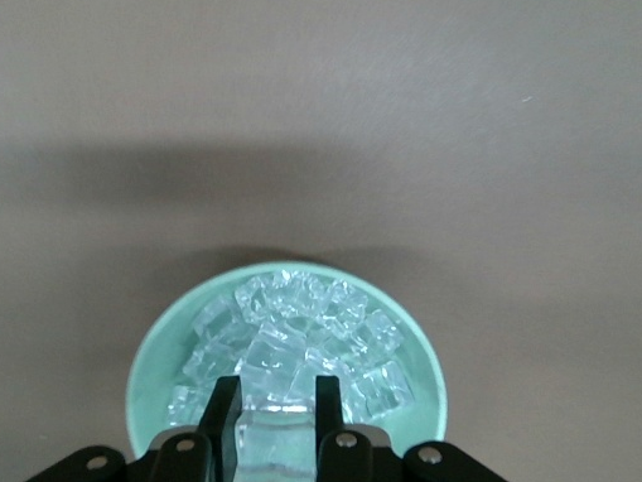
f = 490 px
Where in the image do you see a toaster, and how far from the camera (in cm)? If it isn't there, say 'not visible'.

not visible

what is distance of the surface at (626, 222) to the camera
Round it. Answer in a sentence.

It's 24 cm away.

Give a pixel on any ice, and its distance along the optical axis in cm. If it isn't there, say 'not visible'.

(295, 348), 22 cm

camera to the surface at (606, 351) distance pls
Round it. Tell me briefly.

25 cm, roughly.

